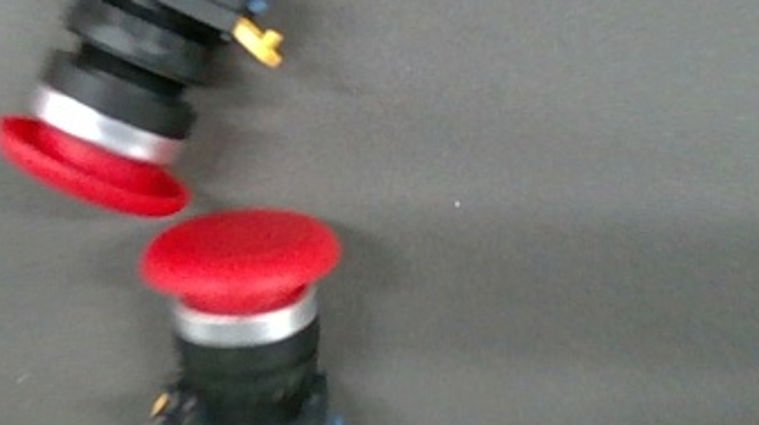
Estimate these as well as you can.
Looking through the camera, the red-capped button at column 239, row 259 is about 168 millimeters away.
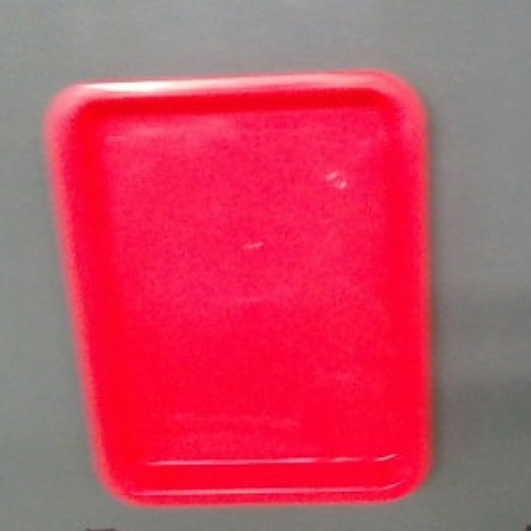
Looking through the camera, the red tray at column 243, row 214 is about 535 millimeters away.
